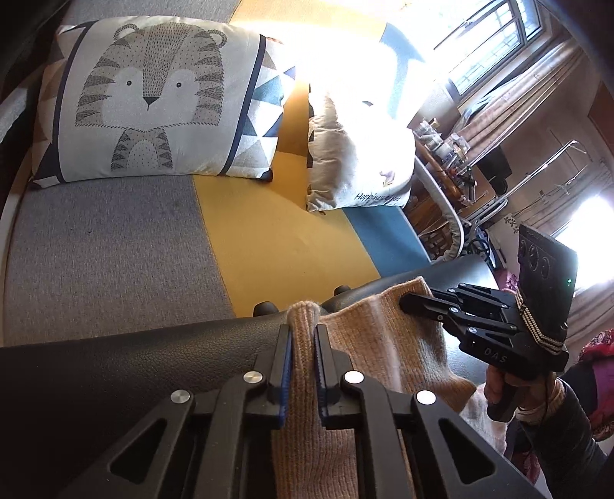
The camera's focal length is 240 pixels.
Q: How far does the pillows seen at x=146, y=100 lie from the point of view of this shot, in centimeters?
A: 22.1 cm, roughly.
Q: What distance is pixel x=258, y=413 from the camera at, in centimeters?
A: That's 6.4 cm.
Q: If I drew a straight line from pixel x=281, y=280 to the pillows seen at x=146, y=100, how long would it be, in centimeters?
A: That's roughly 37.5 cm.
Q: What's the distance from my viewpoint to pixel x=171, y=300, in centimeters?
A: About 28.0 cm from the camera.
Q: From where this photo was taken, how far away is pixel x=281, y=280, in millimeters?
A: Its depth is about 396 mm.
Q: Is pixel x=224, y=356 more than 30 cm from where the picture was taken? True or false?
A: false
